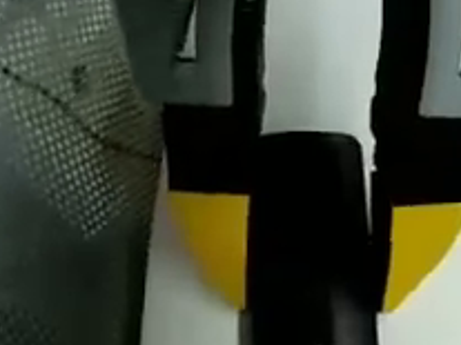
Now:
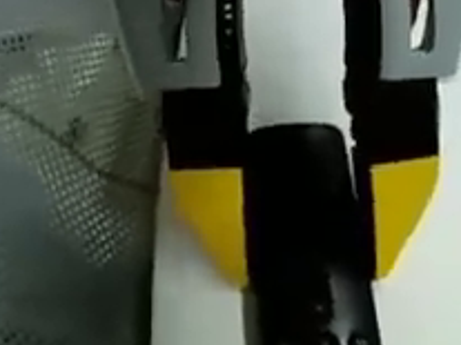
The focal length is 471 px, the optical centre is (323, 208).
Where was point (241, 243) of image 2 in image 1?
[241, 269]
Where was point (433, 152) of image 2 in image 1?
out of view
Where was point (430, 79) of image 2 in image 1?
out of view
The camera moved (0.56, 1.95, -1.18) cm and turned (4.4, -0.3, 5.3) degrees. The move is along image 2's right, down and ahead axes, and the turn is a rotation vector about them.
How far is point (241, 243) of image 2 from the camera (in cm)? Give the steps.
Same point in image 1: (241, 269)
Lens distortion: small
Corrected for the turn = (241, 269) rotated by (-4.4, 0.3, -5.3) degrees = (250, 313)
Shift in y = 313 - 243 = 70 px
Pixels from centre = 313 - 208 = 105 px
Depth = (focal length · move down - pixels from centre · move ahead) / shift = (471 · 1.95 - 105 · (-1.18)) / 70 = (918.45 - (-123.9)) / 70 = 1042.35 / 70 = 14.9 cm
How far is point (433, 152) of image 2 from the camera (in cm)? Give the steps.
Same point in image 1: out of view, so can't triangulate
Estimated depth ≈ 13.1 cm
